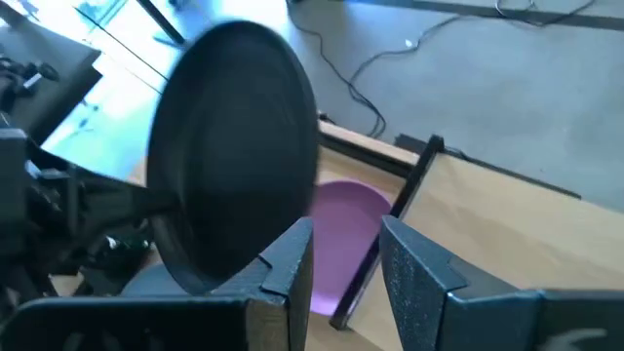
1. From where the camera stands, is the spot at pixel <296, 29> or the spot at pixel <208, 97> closer?
The spot at pixel <208, 97>
2. What distance separates the spot at pixel <549, 127> from the camera?
131 cm
3. How far from the camera would you say the spot at pixel <243, 196> is?
25 cm
4. distance camera the spot at pixel <70, 147>
243 cm
5. Which one is more in the foreground, the spot at pixel <540, 179> or the spot at pixel <23, 227>?
The spot at pixel <23, 227>
6. Give an estimate of the distance between the spot at pixel <70, 147> and the spot at pixel <23, 227>.
286 cm
